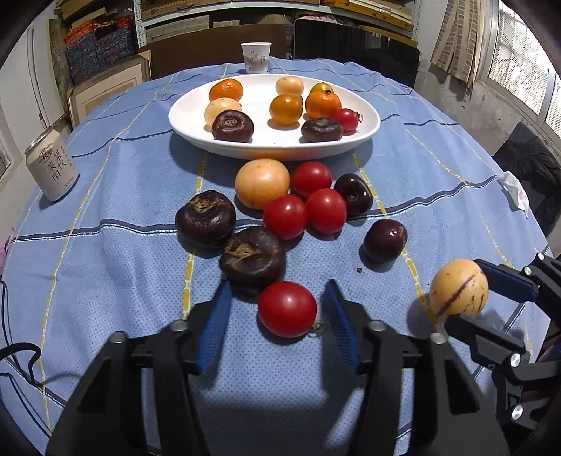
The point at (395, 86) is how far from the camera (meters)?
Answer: 0.431m.
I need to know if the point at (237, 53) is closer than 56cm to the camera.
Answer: No.
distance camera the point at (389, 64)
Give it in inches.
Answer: 40.5in.
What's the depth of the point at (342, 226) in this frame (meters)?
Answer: 0.145m.
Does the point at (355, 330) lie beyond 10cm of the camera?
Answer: No.
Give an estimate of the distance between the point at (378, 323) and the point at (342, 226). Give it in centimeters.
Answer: 8.1cm.
